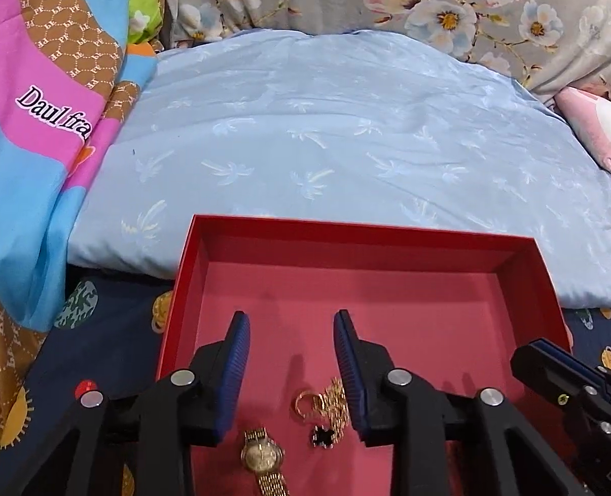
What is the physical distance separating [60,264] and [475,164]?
0.47 m

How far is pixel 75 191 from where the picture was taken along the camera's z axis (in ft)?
0.73

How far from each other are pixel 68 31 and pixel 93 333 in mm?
399

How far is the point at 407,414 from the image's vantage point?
0.06 metres

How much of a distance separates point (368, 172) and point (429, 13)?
736 millimetres

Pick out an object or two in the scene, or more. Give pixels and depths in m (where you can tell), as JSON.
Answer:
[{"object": "gold hoop earring", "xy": [309, 403]}, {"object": "red tray", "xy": [361, 230], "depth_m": 0.180}, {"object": "gold chain necklace", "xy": [336, 403]}, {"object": "gold watch", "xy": [270, 481], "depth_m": 0.131}]

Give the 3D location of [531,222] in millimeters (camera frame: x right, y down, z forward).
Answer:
(260, -26, 289)

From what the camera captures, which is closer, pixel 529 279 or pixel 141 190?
pixel 529 279

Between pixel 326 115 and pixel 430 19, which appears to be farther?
pixel 430 19

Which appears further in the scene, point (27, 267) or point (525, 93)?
point (525, 93)

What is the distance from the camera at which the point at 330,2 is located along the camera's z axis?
0.67 m

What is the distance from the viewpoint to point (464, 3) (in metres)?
0.59

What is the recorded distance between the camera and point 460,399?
7.1cm

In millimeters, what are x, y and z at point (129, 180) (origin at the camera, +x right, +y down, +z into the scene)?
(-164, -62, 254)

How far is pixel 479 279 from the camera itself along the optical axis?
221mm

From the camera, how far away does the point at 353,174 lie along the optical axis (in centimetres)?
30.1

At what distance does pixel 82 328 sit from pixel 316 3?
35.83 inches

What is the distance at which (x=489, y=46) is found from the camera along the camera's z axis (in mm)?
681
